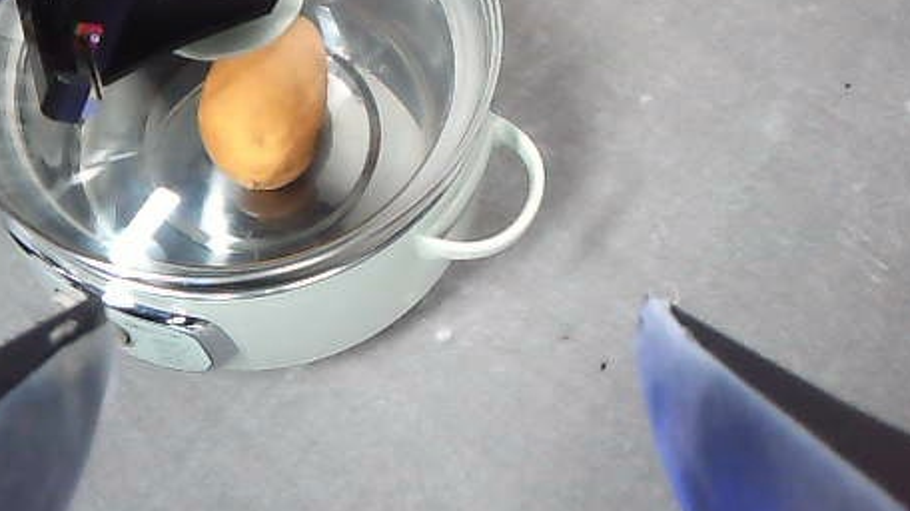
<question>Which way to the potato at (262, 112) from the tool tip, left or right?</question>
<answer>Left, that's it.</answer>
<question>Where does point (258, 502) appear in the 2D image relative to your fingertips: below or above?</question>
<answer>In the 2D image, point (258, 502) is below the fingertips.</answer>
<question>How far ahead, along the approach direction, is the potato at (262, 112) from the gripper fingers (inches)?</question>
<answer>11.6 in ahead.</answer>
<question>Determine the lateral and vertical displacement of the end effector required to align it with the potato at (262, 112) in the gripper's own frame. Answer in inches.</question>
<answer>It's 2.1 in to the left and 2.7 in down in the gripper's frame.</answer>
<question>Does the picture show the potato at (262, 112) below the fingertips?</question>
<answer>No.</answer>
